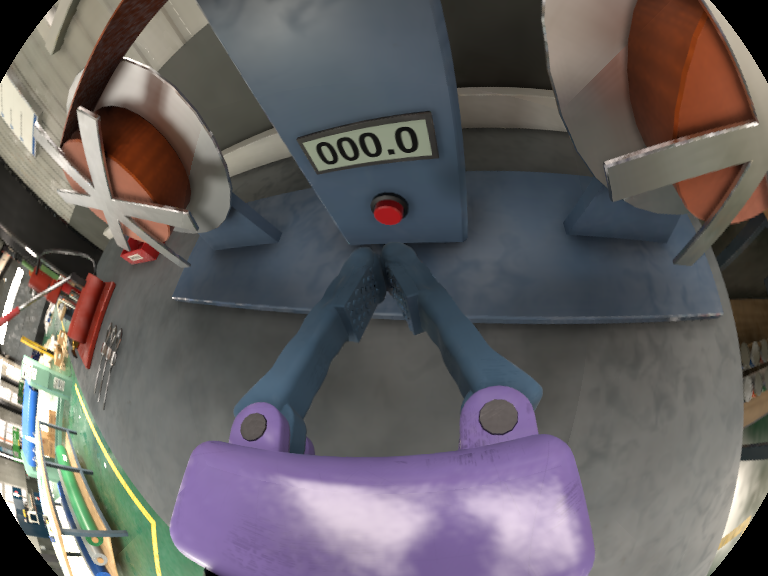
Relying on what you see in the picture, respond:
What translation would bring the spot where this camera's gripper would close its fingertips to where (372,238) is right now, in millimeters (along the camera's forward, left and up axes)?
(109, 11, 36)

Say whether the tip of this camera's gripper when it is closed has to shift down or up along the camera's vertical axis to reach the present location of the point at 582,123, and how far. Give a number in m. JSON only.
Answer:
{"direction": "up", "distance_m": 0.081}

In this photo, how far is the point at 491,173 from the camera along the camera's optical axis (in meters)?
0.263

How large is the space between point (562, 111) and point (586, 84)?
23 mm

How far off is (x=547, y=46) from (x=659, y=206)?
0.516 feet

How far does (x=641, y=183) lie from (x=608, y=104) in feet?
0.176

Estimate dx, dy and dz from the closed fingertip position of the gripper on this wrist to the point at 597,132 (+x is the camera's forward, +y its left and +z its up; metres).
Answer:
(-0.039, -0.123, 0.079)

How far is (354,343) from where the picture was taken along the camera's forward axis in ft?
0.760

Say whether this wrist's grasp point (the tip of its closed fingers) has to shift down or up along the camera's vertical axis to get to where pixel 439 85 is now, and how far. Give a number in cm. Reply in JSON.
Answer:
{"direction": "up", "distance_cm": 9.5}

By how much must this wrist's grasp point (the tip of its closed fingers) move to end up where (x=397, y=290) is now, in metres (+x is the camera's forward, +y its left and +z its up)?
(-0.028, -0.006, -0.012)

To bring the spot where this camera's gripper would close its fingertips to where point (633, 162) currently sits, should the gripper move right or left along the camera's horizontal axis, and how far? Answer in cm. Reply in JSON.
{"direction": "right", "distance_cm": 10.1}

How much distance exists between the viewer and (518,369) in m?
0.061

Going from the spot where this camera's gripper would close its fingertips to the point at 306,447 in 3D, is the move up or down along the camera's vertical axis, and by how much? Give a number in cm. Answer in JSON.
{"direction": "down", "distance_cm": 6.1}

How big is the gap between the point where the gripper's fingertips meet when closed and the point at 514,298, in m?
0.124

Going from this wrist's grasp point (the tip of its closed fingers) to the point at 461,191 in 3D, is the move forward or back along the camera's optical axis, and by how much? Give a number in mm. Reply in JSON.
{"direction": "forward", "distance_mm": 40}

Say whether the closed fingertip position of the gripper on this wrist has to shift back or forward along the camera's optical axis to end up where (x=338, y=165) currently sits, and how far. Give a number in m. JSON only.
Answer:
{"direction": "forward", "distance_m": 0.029}

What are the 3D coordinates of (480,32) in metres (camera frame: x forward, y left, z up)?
(0.228, -0.138, 0.365)

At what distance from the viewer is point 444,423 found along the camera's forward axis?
18.0 centimetres

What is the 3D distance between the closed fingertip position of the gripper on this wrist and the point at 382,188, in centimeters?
8.0

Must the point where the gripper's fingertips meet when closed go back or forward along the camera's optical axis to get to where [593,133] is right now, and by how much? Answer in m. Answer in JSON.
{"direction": "back", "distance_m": 0.037}
